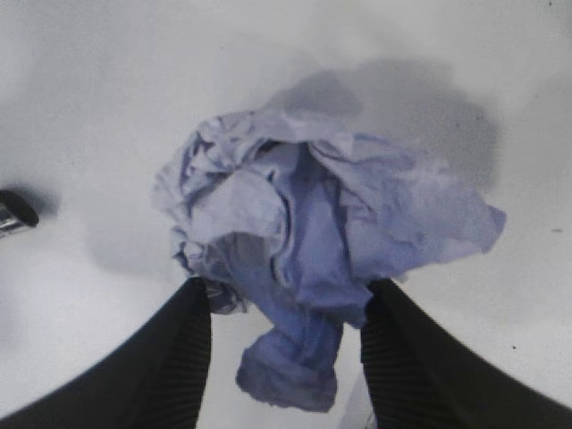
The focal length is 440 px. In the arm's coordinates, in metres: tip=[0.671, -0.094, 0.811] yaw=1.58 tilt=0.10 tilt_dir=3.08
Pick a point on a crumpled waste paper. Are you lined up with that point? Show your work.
Crumpled waste paper: pixel (304, 215)
Where the gripper would land: (283, 289)
Offset right in the picture ≈ 0.003 m
Offset up in the picture ≈ 0.029 m
Picture right, in the arm's axes = (cos(yaw), sin(yaw)) = (cos(1.58), sin(1.58)) = (-0.009, 1.000)
Picture up, in the arm's axes = (-sin(yaw), cos(yaw)) = (-1.000, -0.009)
Move = offset right × picture right + offset up × picture up = 0.003 × (-0.009, 1.000) + 0.029 × (-1.000, -0.009) = (-0.029, 0.003) m
Target = tip + move = (0.671, -0.094) + (-0.029, 0.003) = (0.642, -0.091) m
Distance to move = √((-0.029)² + 0.003²) = 0.029 m
Lined up (within 0.02 m)? 0.029 ≥ 0.02, so no
